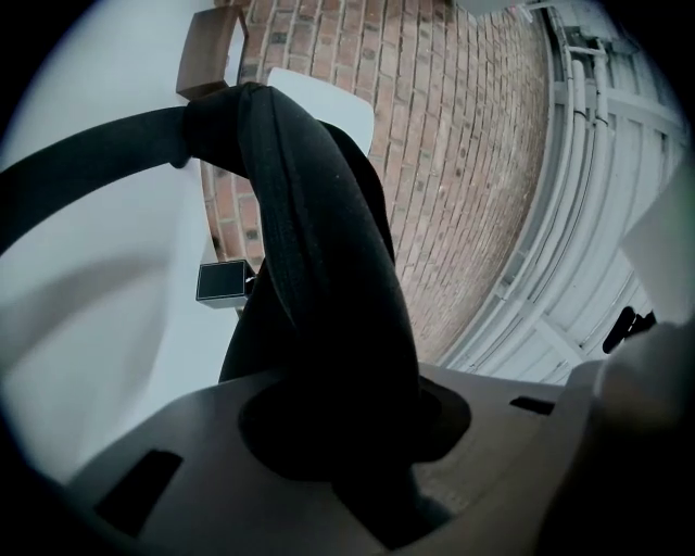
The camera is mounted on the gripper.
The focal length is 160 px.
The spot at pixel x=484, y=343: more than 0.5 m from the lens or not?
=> Yes
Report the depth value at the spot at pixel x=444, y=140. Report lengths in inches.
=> 16.5
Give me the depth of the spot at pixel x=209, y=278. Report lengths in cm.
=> 30.4
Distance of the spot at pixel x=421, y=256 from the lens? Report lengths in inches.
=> 27.0
